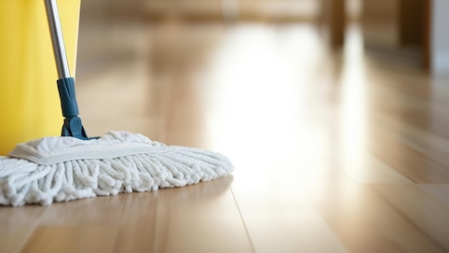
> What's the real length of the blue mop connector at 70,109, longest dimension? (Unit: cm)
approx. 8.8 centimeters
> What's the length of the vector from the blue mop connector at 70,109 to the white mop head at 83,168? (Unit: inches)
approx. 5.7 inches
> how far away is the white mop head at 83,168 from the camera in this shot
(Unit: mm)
approx. 1423 millimeters
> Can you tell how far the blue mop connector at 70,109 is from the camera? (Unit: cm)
approx. 154.6 centimeters
